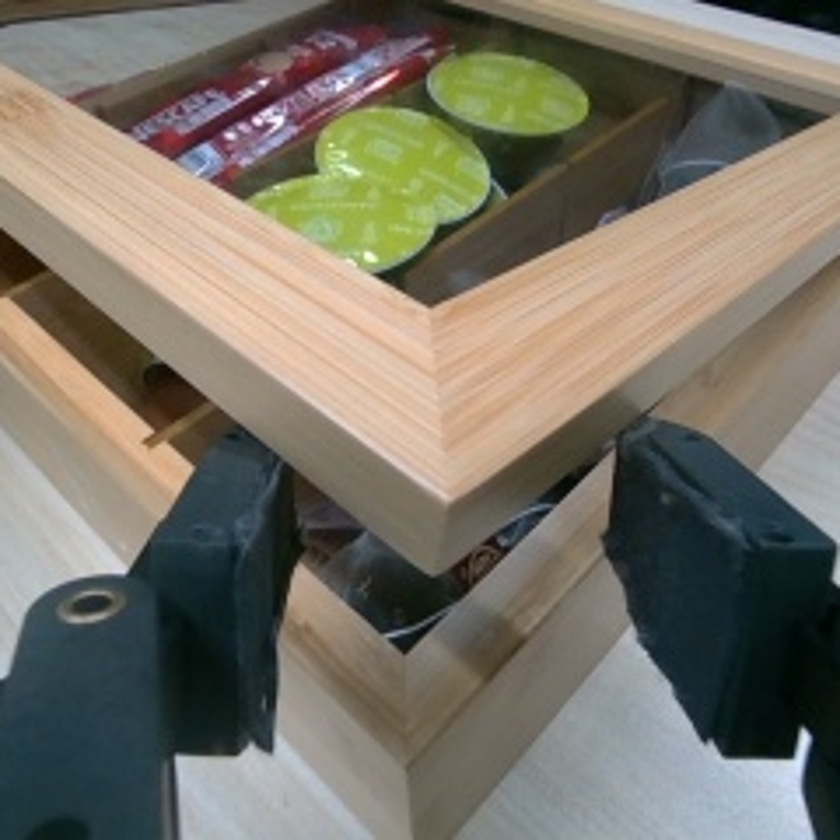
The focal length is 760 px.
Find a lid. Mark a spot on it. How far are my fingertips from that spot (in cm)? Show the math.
Where the fingertips would meet: at (447, 463), depth ≈ 11.2 cm
Lid: at (390, 145), depth ≈ 23.0 cm
Ahead = object depth − fingertip depth = 23.0 − 11.2 = 11.8 cm
Right of the fingertips ≈ -0.8 cm
Down from the fingertips ≈ -9.0 cm
Distance = √(ahead² + right² + down²) = √(11.8² + (-0.8)² + (-9.0)²) = 14.9 cm
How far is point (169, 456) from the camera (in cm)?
14.2
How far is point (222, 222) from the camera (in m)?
0.109
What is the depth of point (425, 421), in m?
0.079
